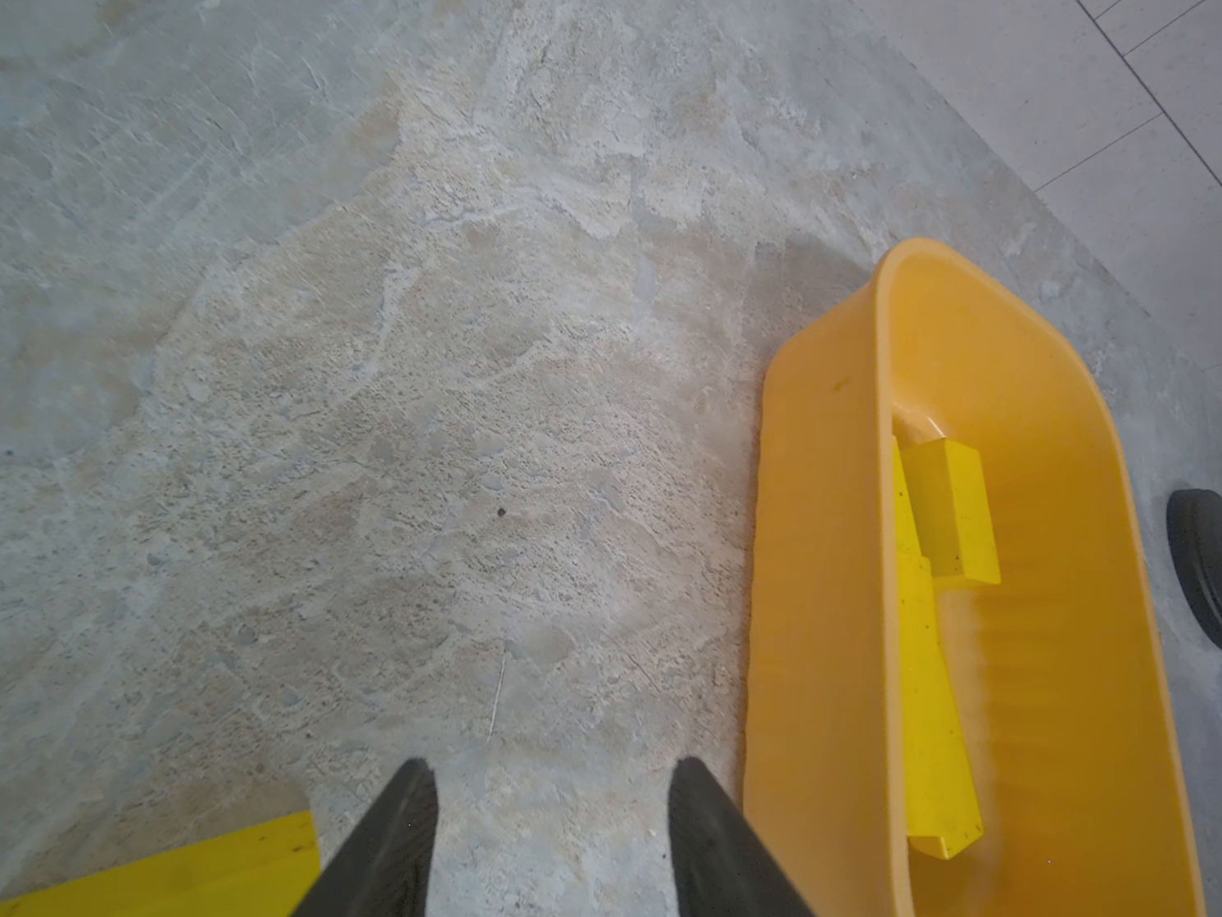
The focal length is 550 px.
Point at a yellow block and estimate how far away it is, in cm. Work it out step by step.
Pixel: (946, 479)
Endpoints: (915, 520), (988, 507)
Size in the image = √((988 − 915)² + (520 − 507)²) = 74 px
Actual size ≈ 3.4 cm
Depth = focal length × actual size ÷ size in the image = 550 × 3.4 ÷ 74 = 25.3 cm
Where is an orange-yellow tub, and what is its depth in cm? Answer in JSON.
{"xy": [930, 360], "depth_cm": 25.6}
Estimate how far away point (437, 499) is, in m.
0.166
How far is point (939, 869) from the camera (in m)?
0.214
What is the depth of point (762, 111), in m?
0.293
